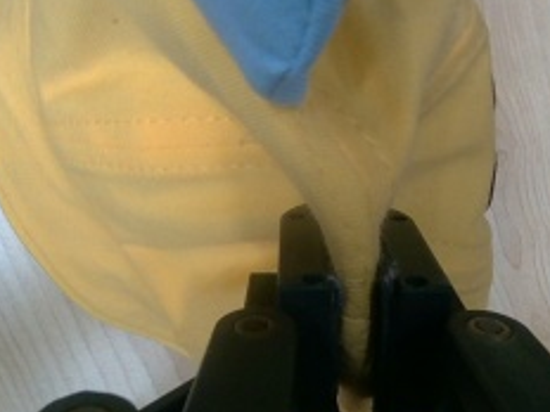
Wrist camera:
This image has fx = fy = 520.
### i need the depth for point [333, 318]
7.9 cm

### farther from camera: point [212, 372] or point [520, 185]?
point [520, 185]

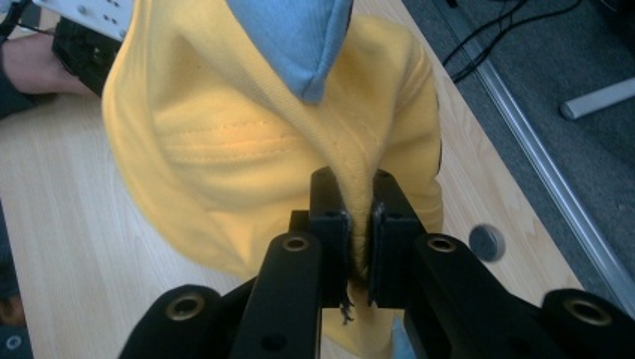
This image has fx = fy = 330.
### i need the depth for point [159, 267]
37.0 cm

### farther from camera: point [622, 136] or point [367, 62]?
point [622, 136]

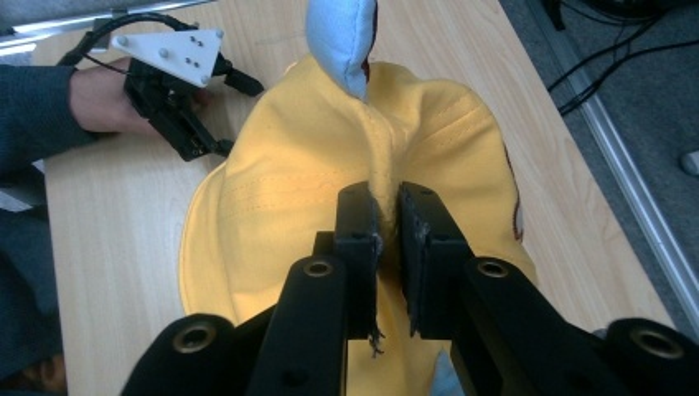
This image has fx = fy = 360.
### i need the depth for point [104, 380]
33.6 cm

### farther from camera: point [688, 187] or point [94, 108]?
point [688, 187]

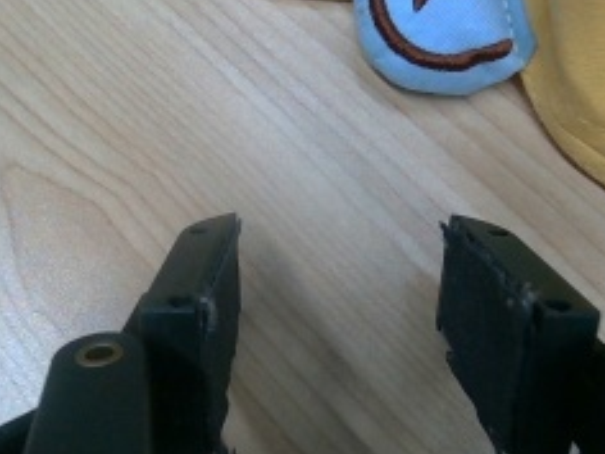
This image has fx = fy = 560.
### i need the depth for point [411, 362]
10.8 cm

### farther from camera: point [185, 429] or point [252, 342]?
point [252, 342]

